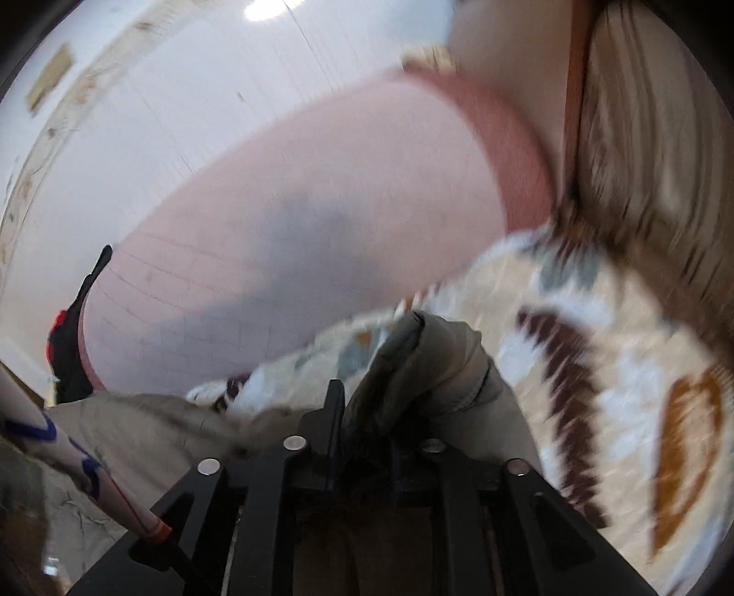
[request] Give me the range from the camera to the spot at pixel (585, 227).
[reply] 25.9 centimeters
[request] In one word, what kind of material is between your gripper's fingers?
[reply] Fabric
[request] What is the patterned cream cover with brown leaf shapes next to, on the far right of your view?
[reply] A brown striped surface
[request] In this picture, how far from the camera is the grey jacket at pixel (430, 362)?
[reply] 8.6 centimeters
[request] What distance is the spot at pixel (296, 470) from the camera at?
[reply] 6.8 centimeters
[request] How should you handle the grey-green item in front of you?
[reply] Keep a firm but gentle grip and lift it slowly so it doesn't slip or snag.
